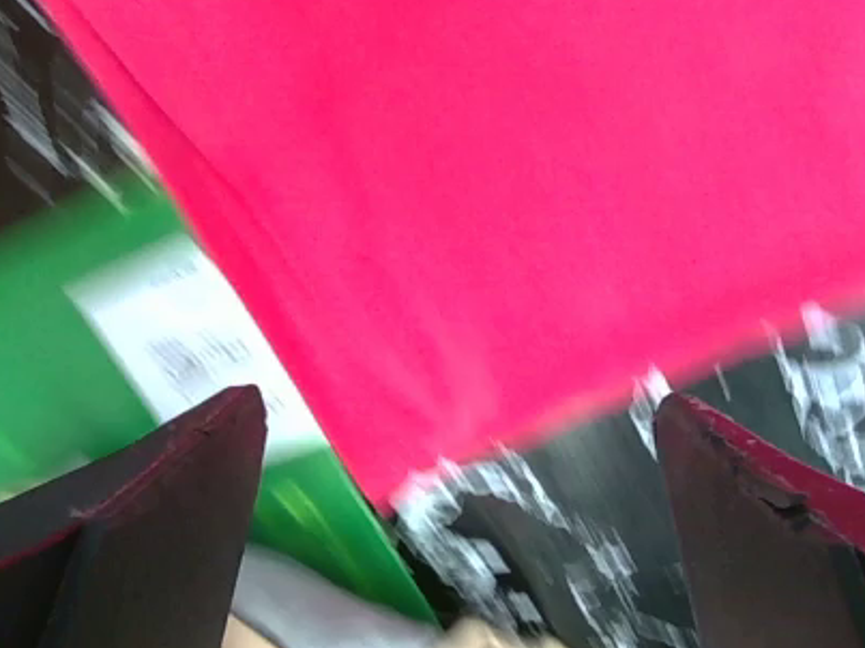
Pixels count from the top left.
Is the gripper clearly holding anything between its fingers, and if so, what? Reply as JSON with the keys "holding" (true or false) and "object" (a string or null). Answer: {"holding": false, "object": null}
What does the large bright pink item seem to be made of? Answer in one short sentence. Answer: It seems to be made of fabric.
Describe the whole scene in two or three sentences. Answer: A bright pink cloth-like sheet fills much of the view, with two dark gripper fingers at the lower left and lower right. To the left is a green object with a white label, and blurry black-and-white patterned surfaces show around the edges. The picture is smeared by motion blur in places.
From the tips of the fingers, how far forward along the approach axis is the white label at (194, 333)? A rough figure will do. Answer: Around 8 cm.
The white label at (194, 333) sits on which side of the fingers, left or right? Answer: Left.
